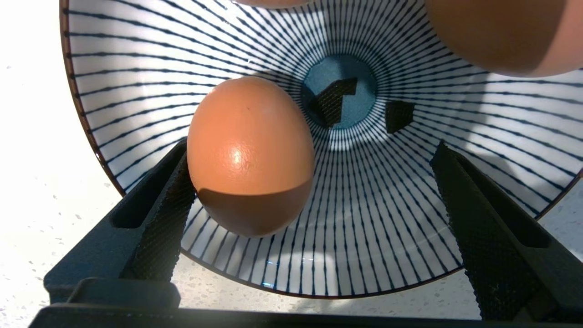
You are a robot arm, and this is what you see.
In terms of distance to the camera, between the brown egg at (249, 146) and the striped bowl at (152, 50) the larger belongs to the striped bowl.
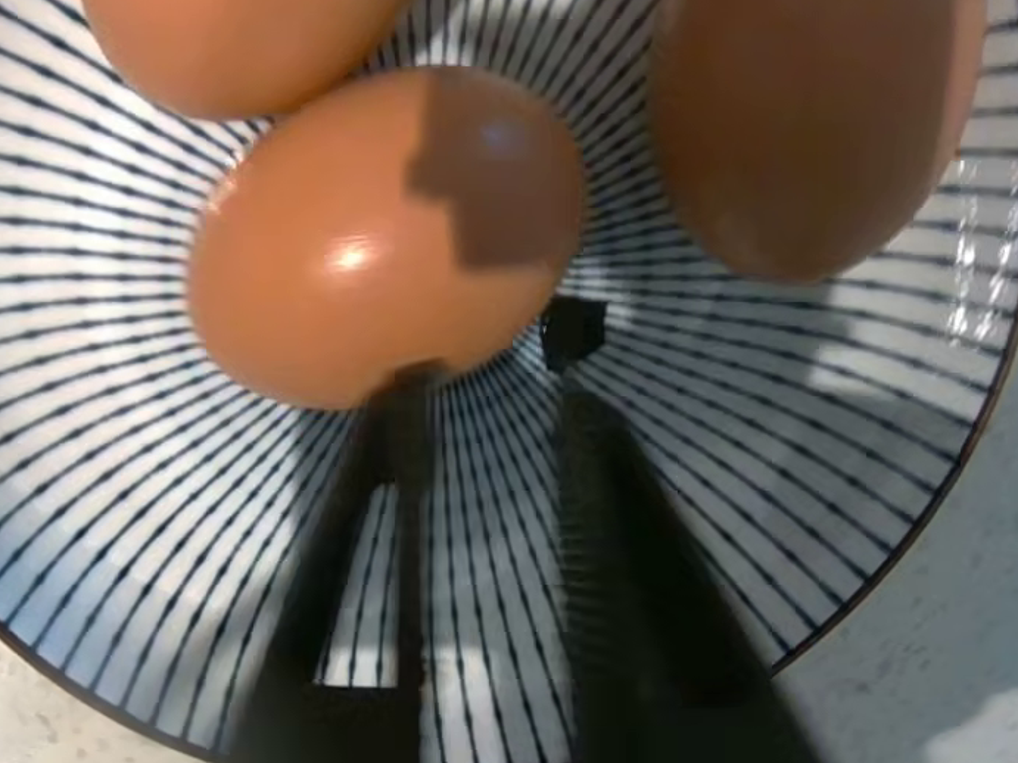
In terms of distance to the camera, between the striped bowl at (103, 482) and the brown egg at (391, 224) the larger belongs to the striped bowl.
